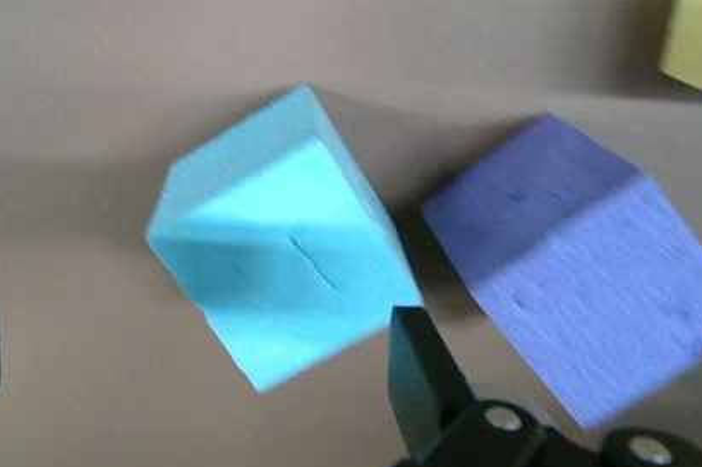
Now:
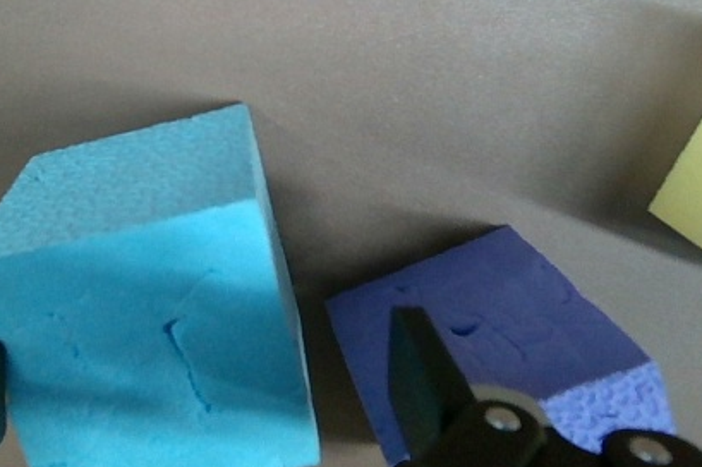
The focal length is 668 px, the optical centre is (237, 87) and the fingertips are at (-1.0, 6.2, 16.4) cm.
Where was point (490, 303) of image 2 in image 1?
[536, 172]
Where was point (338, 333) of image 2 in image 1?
[432, 225]
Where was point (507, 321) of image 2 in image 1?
[549, 181]
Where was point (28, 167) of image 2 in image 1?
[171, 171]
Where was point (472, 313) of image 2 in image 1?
[524, 183]
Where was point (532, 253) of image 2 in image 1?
[565, 127]
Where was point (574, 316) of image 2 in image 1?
[597, 163]
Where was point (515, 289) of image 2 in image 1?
[554, 156]
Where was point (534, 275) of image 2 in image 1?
[567, 142]
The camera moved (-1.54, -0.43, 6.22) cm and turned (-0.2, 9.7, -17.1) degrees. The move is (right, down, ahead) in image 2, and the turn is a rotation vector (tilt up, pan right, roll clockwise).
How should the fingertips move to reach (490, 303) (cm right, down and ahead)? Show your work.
Match in image 1: (536, 172)
Lens distortion: small
With the camera's turn undone = (536, 172) rotated by (0.2, -9.7, 17.1) degrees = (375, 229)
Shift in x = 375 - 490 = -115 px
Pixels from centre = 375 - 237 = 138 px
Depth = (focal length · move right - pixels from centre · move ahead) / shift = (668 · (-1.54) - 138 · 6.22) / (-115) = (-1028.72 - 858.36) / (-115) = -1887.08 / (-115) = 16.4 cm
Right of the camera = (x - centre x) · depth / focal length = (490 - 237) · 16.4 / 668 = 6.2 cm
Down from the camera = (y - centre y) · depth / focal length = (303 - 87) · 16.4 / 668 = 5.3 cm
Offset = (right, down, depth) - fingertips = (6.2, 5.3, 16.4) - (-1.0, 6.2, 16.4) = (7.2, -0.9, 0.0) cm
Between the fingers? no
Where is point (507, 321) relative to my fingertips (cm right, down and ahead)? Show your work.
Match in image 1: (549, 181)
Lens distortion: small
With the camera's turn undone = (549, 181) rotated by (0.2, -9.7, 17.1) degrees = (384, 240)
Shift in x = 384 - 507 = -123 px
Pixels from centre = 384 - 237 = 147 px
Depth = (focal length · move right - pixels from centre · move ahead) / shift = (668 · (-1.54) - 147 · 6.22) / (-123) = (-1028.72 - 914.34) / (-123) = -1943.06 / (-123) = 15.8 cm
Right of the camera = (x - centre x) · depth / focal length = (507 - 237) · 15.8 / 668 = 6.4 cm
Down from the camera = (y - centre y) · depth / focal length = (321 - 87) · 15.8 / 668 = 5.5 cm
Offset = (right, down, depth) - fingertips = (6.4, 5.5, 15.8) - (-1.0, 6.2, 16.4) = (7.4, -0.7, -0.6) cm
Between the fingers? no
